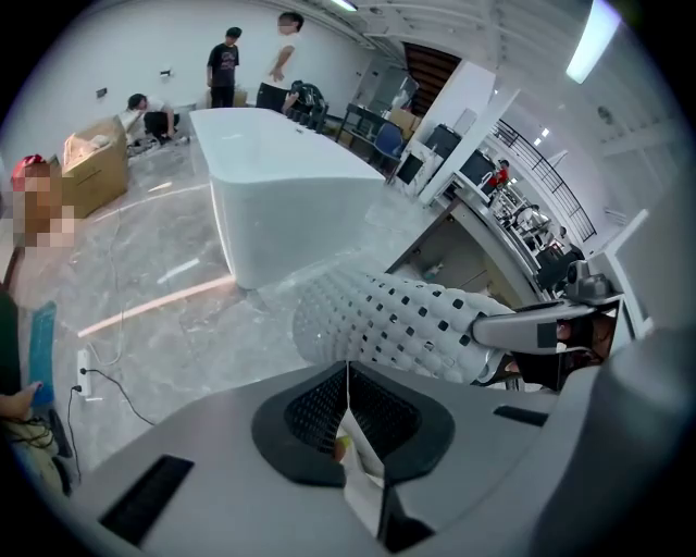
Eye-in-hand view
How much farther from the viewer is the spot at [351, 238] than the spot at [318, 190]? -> 55.1 centimeters
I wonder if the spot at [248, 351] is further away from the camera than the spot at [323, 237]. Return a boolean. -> false
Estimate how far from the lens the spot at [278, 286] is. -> 85.1 centimeters
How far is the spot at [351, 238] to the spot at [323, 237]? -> 30.6 centimeters
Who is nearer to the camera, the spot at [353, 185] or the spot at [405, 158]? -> the spot at [353, 185]
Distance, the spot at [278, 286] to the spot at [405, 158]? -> 262.2 centimeters
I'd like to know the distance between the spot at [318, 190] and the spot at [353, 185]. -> 18.8 centimeters
